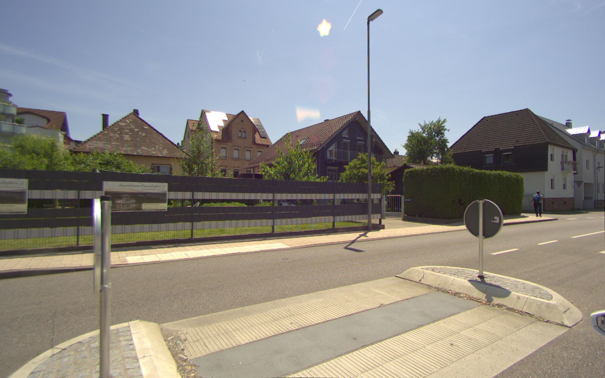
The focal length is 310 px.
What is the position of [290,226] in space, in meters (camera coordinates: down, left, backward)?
(1.17, 0.47, -10.64)

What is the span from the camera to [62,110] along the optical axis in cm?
6569

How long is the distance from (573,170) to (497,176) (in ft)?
99.3

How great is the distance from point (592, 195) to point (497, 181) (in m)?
36.1

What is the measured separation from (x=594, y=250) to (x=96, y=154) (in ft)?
87.9

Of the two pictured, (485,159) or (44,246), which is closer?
(44,246)

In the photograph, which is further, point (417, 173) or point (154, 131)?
point (154, 131)

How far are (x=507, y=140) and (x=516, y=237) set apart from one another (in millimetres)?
29710

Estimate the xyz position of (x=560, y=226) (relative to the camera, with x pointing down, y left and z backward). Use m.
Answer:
(1.52, -11.62, -14.11)

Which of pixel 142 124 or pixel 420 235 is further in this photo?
pixel 142 124

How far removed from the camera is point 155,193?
7.92 metres

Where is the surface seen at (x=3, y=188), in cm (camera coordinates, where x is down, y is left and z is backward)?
(-6, 613, -632)

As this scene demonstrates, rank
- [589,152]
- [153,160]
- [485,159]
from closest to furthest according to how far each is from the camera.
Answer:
[153,160] → [485,159] → [589,152]

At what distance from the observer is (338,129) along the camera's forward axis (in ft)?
96.5

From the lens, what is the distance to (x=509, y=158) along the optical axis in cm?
3405

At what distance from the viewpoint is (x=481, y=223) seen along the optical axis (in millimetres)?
4939

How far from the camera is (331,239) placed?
9187 millimetres

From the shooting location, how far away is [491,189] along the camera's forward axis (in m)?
18.2

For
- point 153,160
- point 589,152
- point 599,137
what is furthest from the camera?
point 599,137

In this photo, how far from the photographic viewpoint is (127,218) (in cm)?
757

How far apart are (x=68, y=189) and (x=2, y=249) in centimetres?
158

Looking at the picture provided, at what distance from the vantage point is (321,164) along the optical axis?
28.3 m

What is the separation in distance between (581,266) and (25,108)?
79552 mm
